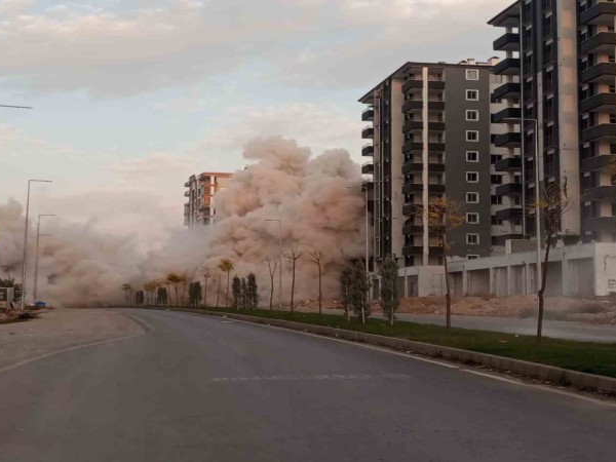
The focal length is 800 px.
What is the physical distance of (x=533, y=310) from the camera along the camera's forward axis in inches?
1733

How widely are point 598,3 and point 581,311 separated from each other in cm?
2864

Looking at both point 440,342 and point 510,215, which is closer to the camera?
point 440,342

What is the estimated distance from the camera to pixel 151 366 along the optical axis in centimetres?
1586

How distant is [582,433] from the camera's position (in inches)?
306

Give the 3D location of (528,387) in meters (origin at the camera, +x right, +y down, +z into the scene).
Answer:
(3.23, 2.30, 11.59)

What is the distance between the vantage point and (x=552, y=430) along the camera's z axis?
26.1 ft

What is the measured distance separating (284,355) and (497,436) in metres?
10.7

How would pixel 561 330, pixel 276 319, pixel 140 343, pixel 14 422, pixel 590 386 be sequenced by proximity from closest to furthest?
pixel 14 422 < pixel 590 386 < pixel 140 343 < pixel 561 330 < pixel 276 319

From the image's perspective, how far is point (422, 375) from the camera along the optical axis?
44.1 ft

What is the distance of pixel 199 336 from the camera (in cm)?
2731

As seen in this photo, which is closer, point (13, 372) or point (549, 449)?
point (549, 449)

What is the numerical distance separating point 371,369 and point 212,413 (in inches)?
226

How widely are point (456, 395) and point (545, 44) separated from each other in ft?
201

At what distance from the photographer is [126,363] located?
53.5ft

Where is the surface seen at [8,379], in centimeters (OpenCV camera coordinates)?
(-508, 252, 1366)

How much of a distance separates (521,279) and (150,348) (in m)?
46.2

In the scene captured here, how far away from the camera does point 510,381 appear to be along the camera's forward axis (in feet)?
40.7

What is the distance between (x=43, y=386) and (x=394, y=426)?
21.2ft

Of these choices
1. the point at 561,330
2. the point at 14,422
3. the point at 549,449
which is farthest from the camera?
the point at 561,330

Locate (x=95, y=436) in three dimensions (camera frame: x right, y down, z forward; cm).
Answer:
(-210, 204, 794)

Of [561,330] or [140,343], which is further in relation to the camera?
[561,330]

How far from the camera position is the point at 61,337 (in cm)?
2747
